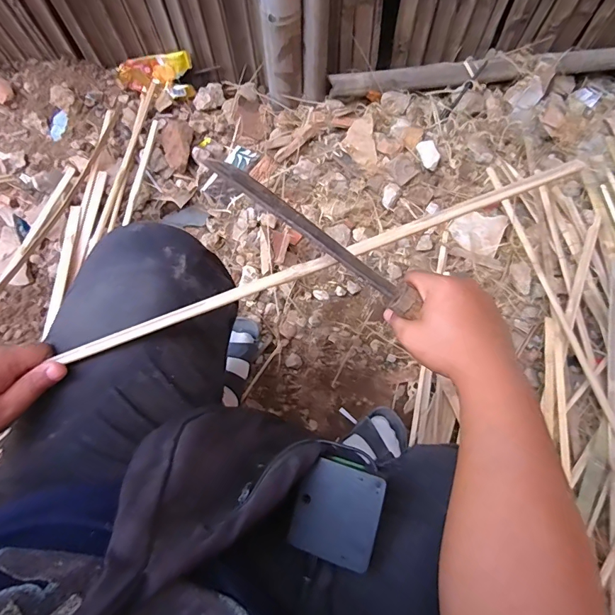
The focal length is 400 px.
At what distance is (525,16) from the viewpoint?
0.820 meters

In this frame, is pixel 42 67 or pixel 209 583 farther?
pixel 42 67

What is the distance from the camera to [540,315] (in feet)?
2.642

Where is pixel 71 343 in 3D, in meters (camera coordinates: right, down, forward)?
(-0.233, 0.036, 0.395)

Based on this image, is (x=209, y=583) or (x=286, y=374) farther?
(x=286, y=374)

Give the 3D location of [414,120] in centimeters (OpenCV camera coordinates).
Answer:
(23.3, -40.7, 86.8)

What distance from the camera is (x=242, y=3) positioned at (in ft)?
2.530

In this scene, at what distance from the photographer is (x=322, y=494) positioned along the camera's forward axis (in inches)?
13.80

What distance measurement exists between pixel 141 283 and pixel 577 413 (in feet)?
2.614

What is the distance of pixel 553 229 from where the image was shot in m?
0.820

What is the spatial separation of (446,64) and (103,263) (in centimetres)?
85.1

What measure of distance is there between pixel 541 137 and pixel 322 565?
0.993m

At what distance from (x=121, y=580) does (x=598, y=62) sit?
1.239 meters

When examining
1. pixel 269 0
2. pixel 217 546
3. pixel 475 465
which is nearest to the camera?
pixel 217 546

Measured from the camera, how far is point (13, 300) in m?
0.826

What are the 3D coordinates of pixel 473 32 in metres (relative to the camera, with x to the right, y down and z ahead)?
(0.349, -0.576, 0.839)

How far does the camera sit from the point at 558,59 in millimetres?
876

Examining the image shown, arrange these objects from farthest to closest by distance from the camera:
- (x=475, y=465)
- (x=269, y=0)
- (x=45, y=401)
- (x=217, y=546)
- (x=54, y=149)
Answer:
(x=54, y=149), (x=269, y=0), (x=45, y=401), (x=475, y=465), (x=217, y=546)

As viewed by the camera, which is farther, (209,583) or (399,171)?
(399,171)

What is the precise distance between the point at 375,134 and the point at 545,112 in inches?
16.14

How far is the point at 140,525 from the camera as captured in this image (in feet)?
0.878

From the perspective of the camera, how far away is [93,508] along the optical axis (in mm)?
315

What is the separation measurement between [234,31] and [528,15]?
60.3cm
